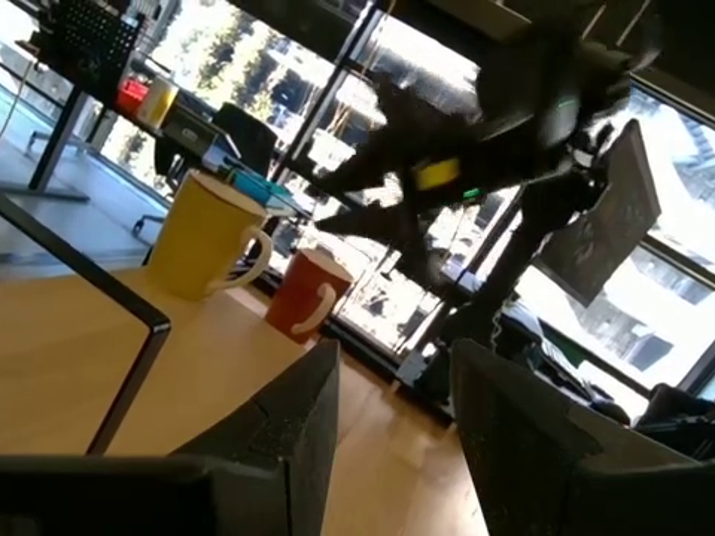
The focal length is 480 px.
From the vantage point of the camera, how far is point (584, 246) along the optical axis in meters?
1.182

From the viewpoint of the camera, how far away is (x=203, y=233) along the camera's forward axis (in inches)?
19.37

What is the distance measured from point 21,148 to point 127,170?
2.224 ft

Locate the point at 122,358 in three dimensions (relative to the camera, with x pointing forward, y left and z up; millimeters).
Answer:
(362, 179, -69)

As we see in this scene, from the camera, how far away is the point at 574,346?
3235 millimetres

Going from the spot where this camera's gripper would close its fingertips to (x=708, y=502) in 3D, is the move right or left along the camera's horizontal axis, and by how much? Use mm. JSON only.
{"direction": "right", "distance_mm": 21}

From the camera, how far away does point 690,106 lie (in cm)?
275.9

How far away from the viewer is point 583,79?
0.354m

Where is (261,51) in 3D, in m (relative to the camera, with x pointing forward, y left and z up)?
(3.310, 0.663, 1.492)

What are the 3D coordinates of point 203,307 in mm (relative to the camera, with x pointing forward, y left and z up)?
(534, 172, -44)

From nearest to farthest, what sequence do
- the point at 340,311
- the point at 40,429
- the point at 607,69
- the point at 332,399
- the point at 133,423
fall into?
the point at 332,399 < the point at 40,429 < the point at 133,423 < the point at 607,69 < the point at 340,311

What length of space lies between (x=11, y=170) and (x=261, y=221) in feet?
9.068

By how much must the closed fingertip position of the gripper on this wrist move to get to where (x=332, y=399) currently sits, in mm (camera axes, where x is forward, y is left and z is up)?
(-21, 13, -4)

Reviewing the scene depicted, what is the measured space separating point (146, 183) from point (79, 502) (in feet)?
12.455

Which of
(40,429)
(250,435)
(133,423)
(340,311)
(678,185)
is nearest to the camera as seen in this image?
(250,435)

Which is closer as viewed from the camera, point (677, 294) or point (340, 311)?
point (340, 311)

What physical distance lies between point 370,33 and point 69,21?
72.14 inches

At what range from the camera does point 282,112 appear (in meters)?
3.353

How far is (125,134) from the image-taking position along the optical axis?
3.429m

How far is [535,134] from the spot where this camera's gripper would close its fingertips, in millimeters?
264

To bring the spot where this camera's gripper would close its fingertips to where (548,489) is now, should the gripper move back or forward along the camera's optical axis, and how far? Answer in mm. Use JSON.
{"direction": "back", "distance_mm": 45}

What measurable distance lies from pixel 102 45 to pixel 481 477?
8.017ft

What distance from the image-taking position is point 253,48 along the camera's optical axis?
10.867 ft

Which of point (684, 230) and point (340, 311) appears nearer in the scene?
point (340, 311)

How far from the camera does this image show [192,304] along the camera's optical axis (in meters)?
0.522

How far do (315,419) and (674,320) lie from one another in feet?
12.066

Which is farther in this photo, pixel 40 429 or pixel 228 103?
pixel 228 103
